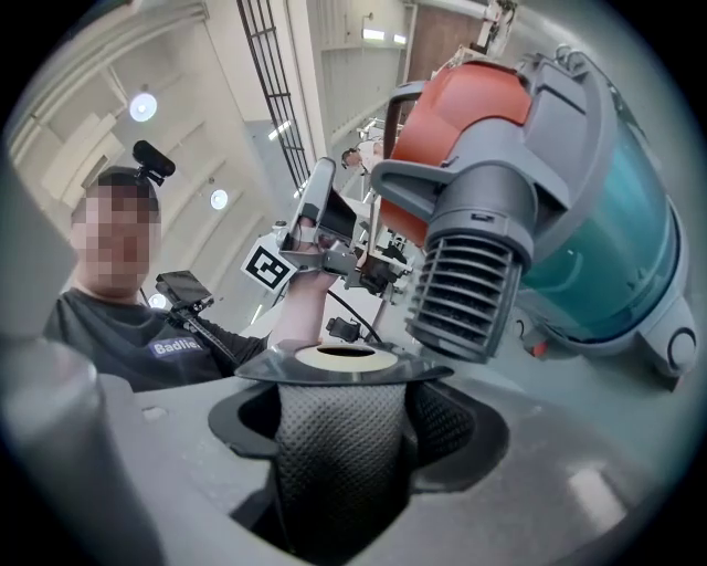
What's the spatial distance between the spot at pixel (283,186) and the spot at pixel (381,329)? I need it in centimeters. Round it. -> roughly 621 centimeters
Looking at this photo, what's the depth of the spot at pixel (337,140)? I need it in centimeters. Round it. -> roughly 302 centimeters
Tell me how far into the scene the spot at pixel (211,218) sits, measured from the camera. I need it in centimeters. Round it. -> roughly 434 centimeters
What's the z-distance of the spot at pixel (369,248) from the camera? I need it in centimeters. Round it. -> roughly 240 centimeters
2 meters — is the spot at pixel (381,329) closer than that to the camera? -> no
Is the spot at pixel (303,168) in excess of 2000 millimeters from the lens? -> yes
